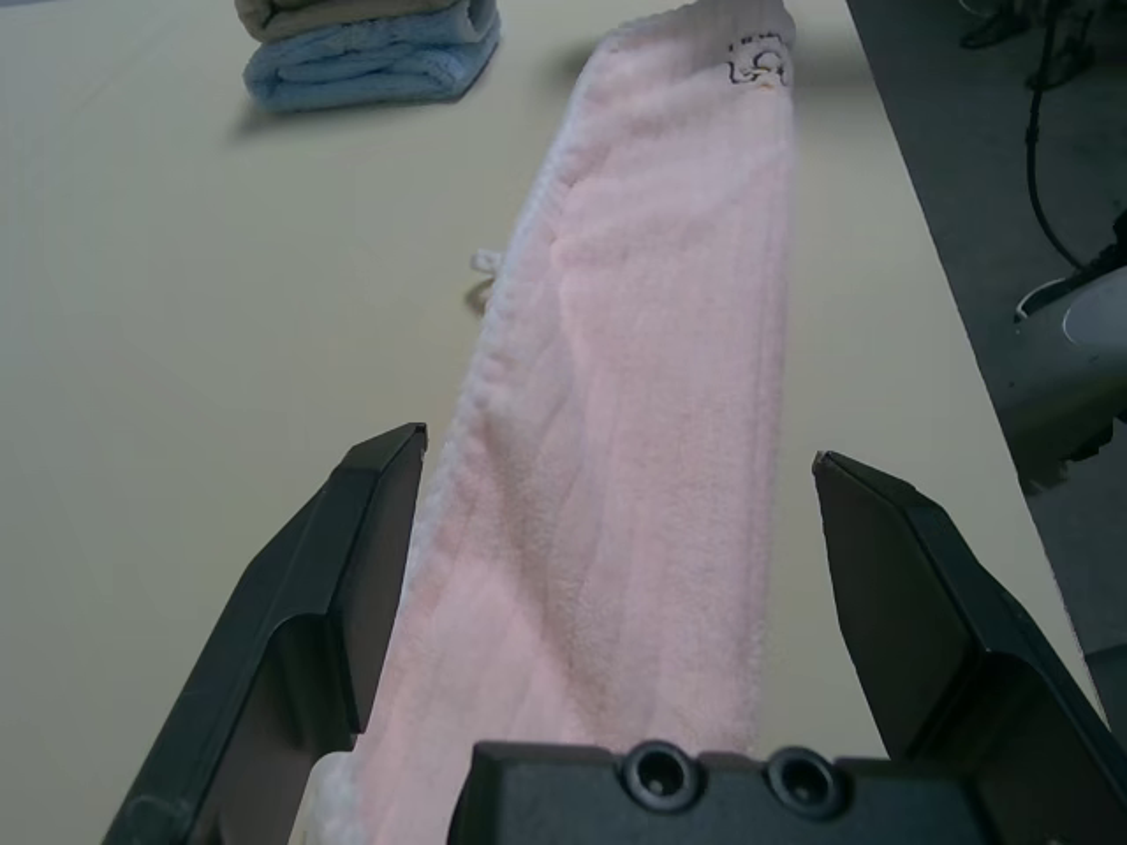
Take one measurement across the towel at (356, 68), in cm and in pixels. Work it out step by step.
Real size ≈ 15.6 cm
Opposite edges: (248, 90), (497, 41)
Size in the image = sqrt((497 - 248)^2 + (90 - 41)^2) = 254 px
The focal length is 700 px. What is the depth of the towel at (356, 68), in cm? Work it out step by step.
Distance from the camera = focal length * real size / size in the image = 700 * 15.6 / 254 = 43.0 cm
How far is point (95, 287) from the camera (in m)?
0.36
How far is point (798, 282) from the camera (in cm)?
27.7
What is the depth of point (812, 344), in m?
0.26
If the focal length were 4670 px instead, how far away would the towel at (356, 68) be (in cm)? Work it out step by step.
Distance from the camera = focal length * real size / size in the image = 4670 * 15.6 / 254 = 286.8 cm
